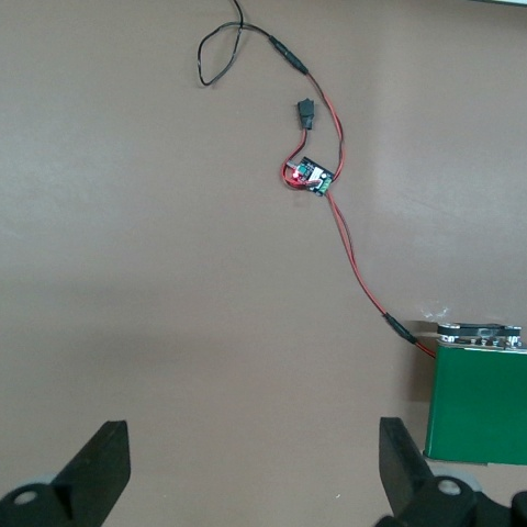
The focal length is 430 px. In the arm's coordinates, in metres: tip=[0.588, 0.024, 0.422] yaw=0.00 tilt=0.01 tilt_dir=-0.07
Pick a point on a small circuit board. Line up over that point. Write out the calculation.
Small circuit board: at (310, 177)
Spot straight below the gripper: (271, 285)
Gap right in the image: about 0.054 m
Gap up in the image: about 0.147 m
Image right, in the arm's axes = (cos(yaw), sin(yaw)) = (cos(0.00), sin(0.00)) = (1.000, 0.000)
Image up, in the arm's axes = (-sin(yaw), cos(yaw)) = (0.000, 1.000)
Move = gap right * image right + gap up * image up = 0.054 * (1.000, 0.000) + 0.147 * (0.000, 1.000) = (0.054, 0.147) m
Target = tip + move = (0.588, 0.024) + (0.054, 0.147) = (0.642, 0.171) m
Length of the move = sqrt(0.054^2 + 0.147^2) = 0.157 m
Already lined up (within 0.02 m)? 0.157 >= 0.02, so no
